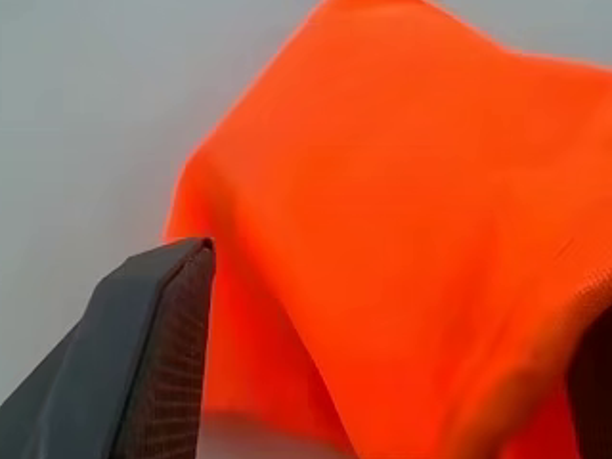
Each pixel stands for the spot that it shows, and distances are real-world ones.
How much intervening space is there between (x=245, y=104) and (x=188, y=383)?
0.385ft

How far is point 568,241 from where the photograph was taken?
0.281ft

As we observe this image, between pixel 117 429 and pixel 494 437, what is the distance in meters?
0.038

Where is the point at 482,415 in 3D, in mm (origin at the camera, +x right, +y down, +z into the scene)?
(18, 19, 78)

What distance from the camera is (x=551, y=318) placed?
0.255 feet

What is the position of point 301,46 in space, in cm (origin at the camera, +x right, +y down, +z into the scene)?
(-0.1, -5.0, 20.5)

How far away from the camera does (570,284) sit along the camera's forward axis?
0.079 meters

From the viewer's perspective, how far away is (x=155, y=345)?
7.3 cm

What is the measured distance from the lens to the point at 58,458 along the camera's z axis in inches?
2.43

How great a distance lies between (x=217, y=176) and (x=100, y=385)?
0.345ft

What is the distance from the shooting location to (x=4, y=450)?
64mm

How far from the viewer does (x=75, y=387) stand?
0.221 ft

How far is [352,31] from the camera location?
0.201 metres

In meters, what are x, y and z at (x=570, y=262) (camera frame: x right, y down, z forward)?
(0.029, 0.004, 0.081)

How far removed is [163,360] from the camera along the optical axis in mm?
75
